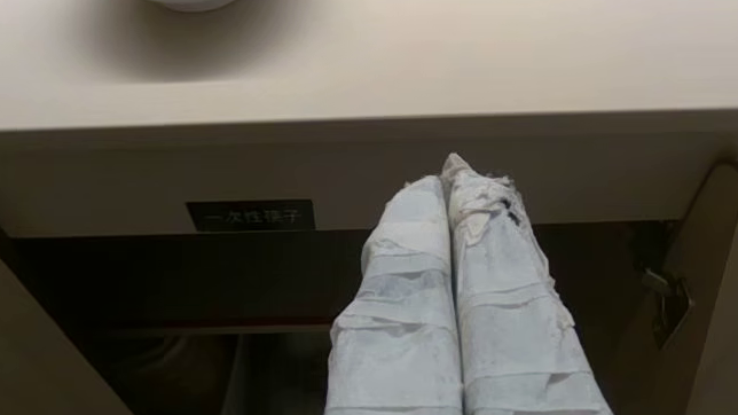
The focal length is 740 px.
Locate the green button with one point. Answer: I don't see a green button.
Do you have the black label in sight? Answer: Yes.
